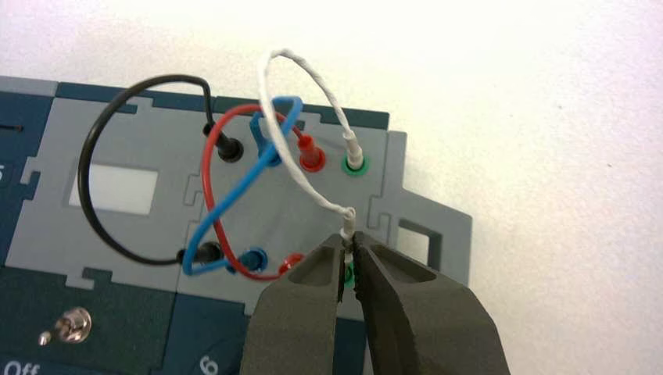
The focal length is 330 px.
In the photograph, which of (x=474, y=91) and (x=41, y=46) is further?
(x=41, y=46)

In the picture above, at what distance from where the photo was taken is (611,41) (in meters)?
0.26

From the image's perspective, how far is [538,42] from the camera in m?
0.27

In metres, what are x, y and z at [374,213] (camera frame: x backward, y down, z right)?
(-0.171, 0.013, 0.024)

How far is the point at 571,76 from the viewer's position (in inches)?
10.28

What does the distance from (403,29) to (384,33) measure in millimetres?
17

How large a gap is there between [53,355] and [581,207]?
1.134 ft

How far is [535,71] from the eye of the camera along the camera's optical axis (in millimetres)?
264

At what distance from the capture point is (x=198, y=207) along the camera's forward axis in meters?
0.18

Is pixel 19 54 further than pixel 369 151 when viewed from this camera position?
Yes

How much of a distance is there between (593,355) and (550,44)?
237mm

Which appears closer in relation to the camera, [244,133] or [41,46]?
[244,133]

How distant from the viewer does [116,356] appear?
16.6 cm

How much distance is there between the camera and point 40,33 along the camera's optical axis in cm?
30.7

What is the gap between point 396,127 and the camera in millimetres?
266

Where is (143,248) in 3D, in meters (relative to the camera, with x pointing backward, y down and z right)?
(-0.176, 0.031, -0.098)

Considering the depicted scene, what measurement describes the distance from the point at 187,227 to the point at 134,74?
7.69 inches

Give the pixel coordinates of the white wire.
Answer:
(264,87)
